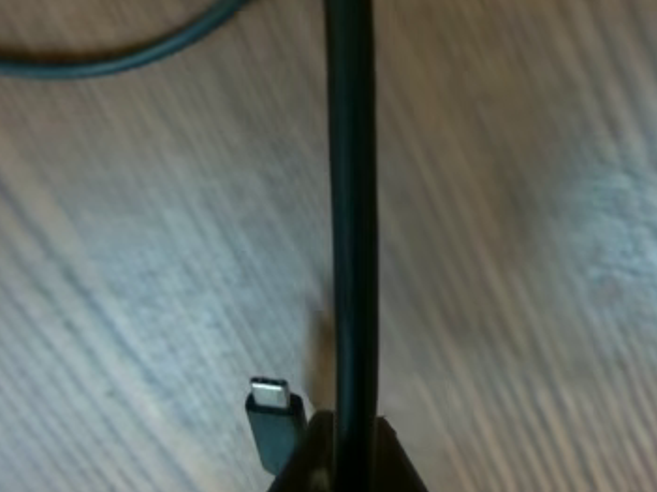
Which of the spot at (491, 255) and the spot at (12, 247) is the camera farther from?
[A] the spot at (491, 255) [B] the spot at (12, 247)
[B] the spot at (12, 247)
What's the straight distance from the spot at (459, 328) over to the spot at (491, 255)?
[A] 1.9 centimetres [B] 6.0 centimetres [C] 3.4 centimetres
[A] 1.9 centimetres
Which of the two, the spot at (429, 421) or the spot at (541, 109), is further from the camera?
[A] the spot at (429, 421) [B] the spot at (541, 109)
[A] the spot at (429, 421)
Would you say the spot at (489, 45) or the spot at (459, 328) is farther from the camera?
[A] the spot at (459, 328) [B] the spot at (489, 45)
[A] the spot at (459, 328)
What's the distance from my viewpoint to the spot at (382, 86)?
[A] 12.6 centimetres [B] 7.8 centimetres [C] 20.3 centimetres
[A] 12.6 centimetres
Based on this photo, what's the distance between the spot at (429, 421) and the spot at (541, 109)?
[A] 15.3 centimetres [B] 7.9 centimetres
[B] 7.9 centimetres
